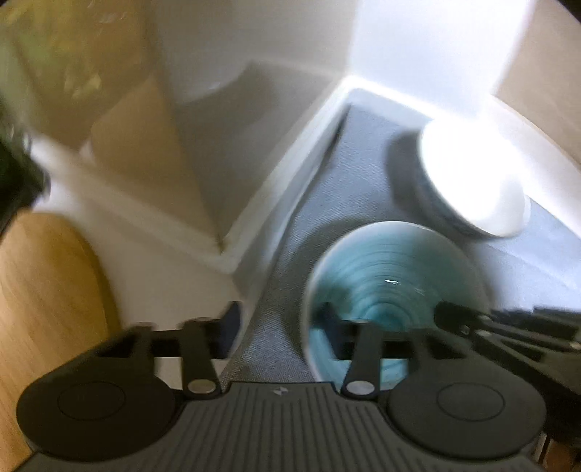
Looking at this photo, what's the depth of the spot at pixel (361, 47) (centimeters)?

about 20.0 centimeters

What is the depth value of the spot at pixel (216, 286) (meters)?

about 0.198 meters

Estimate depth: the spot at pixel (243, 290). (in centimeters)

about 19.7 centimeters

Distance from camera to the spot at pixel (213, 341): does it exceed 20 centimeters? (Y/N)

N

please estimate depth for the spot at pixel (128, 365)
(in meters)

about 0.062 meters

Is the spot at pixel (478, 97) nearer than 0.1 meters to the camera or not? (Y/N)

N

